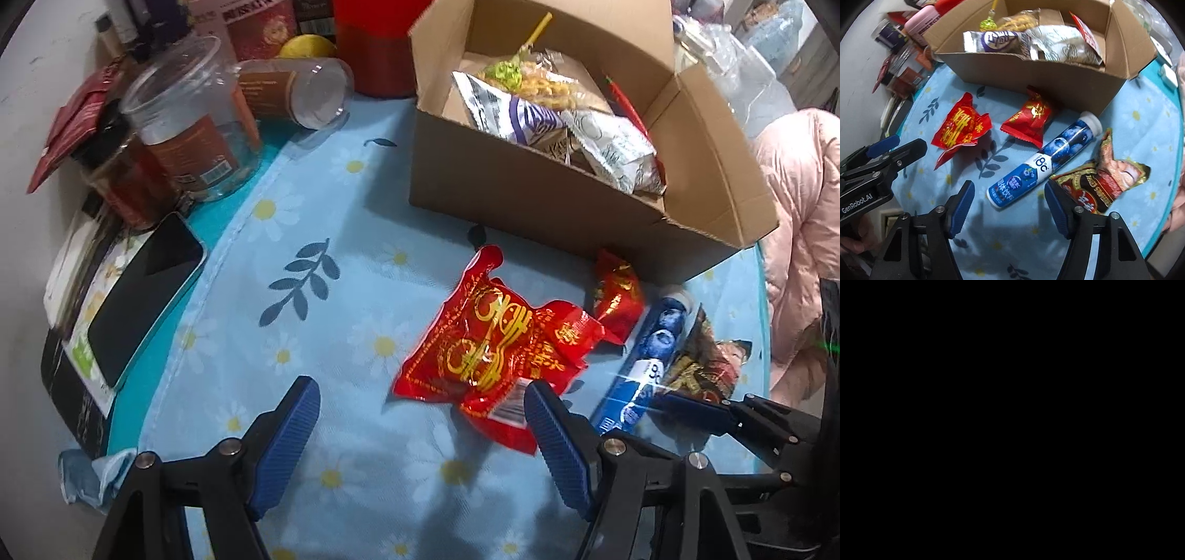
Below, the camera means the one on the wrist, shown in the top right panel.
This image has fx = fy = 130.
The open brown cardboard box located at x=1034, y=73 sits 11.0cm from the camera.
The range from the camera to point x=989, y=246 is 14.5cm.
The actual distance between the open brown cardboard box located at x=1034, y=73 and point x=970, y=82 is close to 14.3cm.
The camera depth at point x=1109, y=93 is 8.8cm.
Between point x=975, y=131 and point x=970, y=82, the one that comes first in depth is point x=975, y=131.
